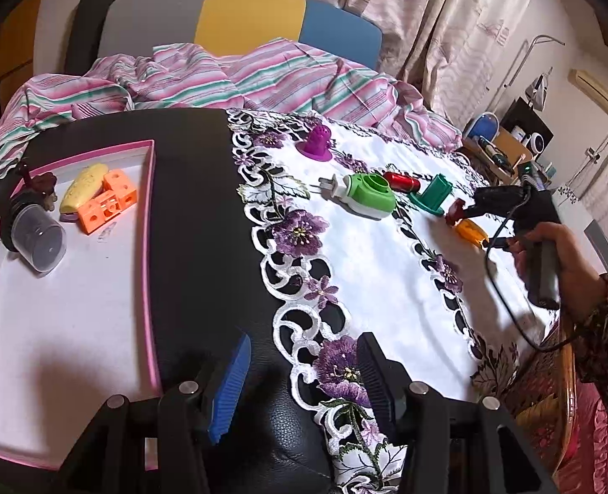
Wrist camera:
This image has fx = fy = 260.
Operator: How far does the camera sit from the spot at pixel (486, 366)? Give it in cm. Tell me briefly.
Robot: About 19.9 cm.
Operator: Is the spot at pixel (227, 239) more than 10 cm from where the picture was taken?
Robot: yes
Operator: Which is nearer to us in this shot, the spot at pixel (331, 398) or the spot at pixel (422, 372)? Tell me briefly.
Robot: Going with the spot at pixel (331, 398).
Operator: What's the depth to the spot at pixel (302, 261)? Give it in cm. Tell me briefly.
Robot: 22.0 cm.
